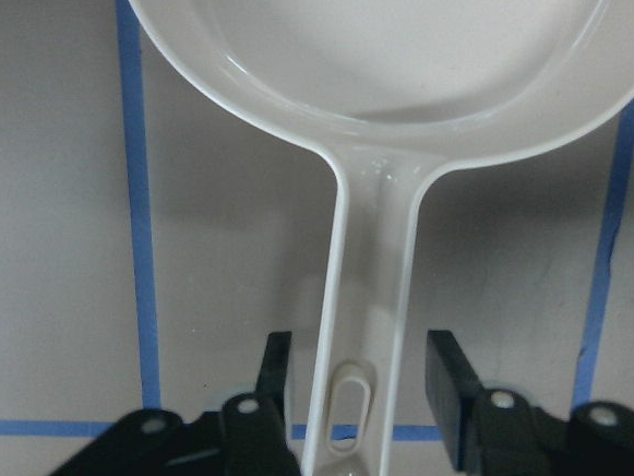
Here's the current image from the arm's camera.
How far apart, point to point, are the spot at pixel (117,34) and the spot at pixel (73,179), in cm? Answer: 7.2 centimetres
How far away does the spot at pixel (117,34) sit from the point where this was shot, in cm? Answer: 23.3 centimetres
Can you tell how far the spot at pixel (627,266) is from the camera, in cm? Answer: 26.5 centimetres
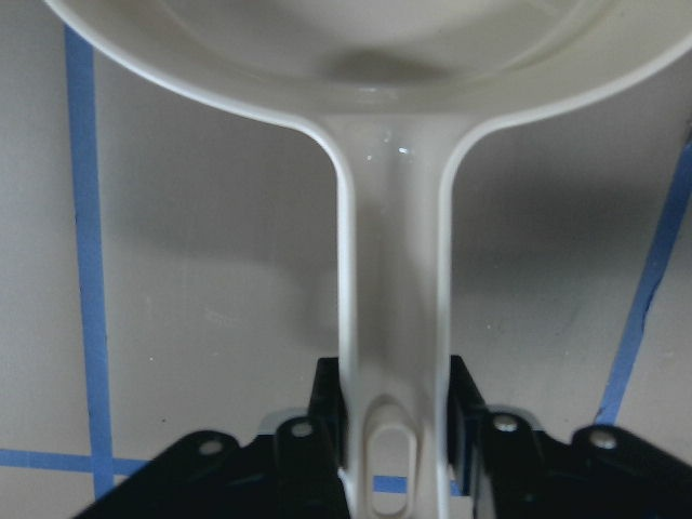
How far apart, point to point, are the spot at pixel (305,370) and the spot at pixel (606,354), in cm? Answer: 13.8 centimetres
How far away does the spot at pixel (543,294) sit from the point where this was shot, in cm? Answer: 22.1 centimetres
Can you tell how far the spot at pixel (186,406) is from the camera, in cm? Answer: 23.2 centimetres
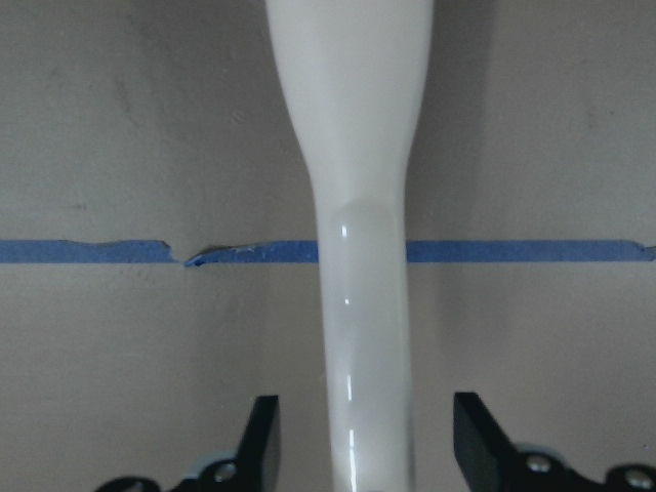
How far apart, point to point, are the spot at pixel (167,214) and the spot at pixel (479,447), in cm? Answer: 13.1 centimetres
How far away does the spot at pixel (479,447) sit from the point where this was shot, in cm? Answer: 12.5 centimetres
Can you tell how far the spot at pixel (475,77) is from the camera, in cm? Answer: 16.1 centimetres
